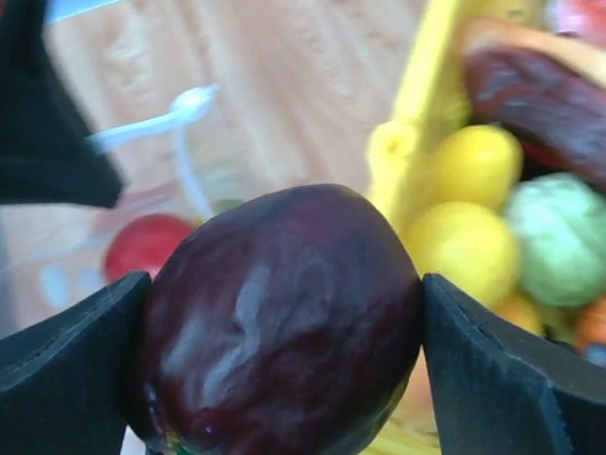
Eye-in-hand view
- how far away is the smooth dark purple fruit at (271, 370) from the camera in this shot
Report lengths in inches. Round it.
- about 4 in
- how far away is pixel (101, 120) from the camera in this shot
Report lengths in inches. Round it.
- about 22 in
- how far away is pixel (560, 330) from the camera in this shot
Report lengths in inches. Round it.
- about 17 in
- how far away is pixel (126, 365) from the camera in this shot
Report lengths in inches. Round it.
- about 5 in
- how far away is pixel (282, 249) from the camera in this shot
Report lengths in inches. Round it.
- about 5 in
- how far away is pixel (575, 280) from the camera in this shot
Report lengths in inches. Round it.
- about 14 in
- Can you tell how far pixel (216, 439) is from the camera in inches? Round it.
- about 4 in
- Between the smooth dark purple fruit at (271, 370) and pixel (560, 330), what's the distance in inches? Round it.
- about 16 in
